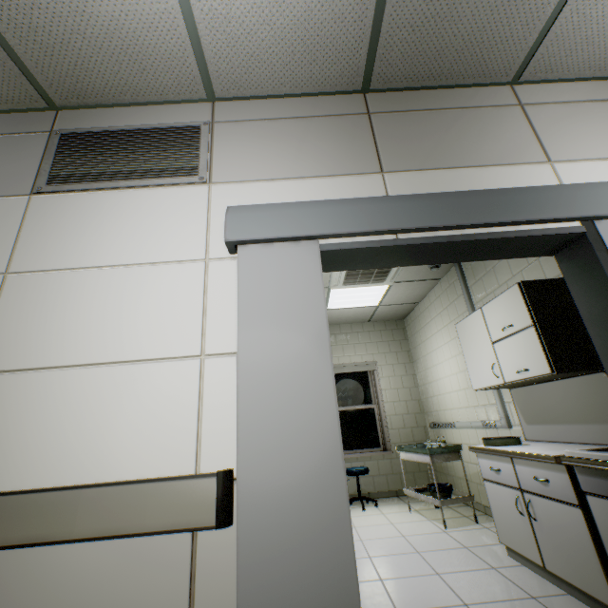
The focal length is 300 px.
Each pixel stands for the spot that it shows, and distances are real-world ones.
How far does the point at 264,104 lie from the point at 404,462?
6006 mm

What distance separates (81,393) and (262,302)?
0.87 metres

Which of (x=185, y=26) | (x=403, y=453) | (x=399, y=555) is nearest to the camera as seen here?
(x=185, y=26)

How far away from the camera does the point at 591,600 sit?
80.1 inches

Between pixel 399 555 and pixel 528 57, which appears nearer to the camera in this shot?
pixel 528 57

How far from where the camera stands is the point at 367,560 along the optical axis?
120 inches

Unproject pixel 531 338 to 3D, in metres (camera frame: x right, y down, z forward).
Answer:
(1.90, 0.29, 2.54)

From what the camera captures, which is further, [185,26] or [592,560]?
[592,560]

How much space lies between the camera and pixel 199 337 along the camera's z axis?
55.2 inches

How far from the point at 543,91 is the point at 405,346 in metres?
5.05

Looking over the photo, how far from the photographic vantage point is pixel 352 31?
1.69 metres

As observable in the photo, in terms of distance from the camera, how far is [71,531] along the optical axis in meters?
1.08

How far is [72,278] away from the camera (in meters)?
1.52

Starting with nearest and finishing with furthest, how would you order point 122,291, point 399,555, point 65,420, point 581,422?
point 65,420
point 122,291
point 581,422
point 399,555

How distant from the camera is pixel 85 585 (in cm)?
107

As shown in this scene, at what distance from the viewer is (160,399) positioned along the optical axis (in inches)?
51.2

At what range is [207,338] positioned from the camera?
4.59 ft

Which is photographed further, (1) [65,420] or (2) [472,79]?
(2) [472,79]

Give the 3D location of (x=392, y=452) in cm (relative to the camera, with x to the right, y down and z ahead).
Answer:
(165, 276, 564)

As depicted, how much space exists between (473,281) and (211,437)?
12.8 feet

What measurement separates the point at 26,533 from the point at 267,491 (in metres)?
0.87

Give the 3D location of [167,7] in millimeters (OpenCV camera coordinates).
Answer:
(-688, -1497, 1533)

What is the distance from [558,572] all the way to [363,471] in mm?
2989
